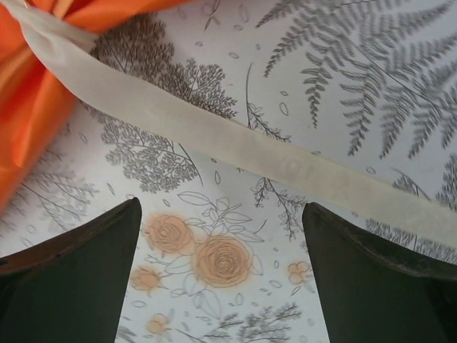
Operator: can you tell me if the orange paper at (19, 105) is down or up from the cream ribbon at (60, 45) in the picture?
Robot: Down
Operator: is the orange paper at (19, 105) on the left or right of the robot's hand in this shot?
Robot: Left
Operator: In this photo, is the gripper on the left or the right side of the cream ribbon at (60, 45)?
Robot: Right
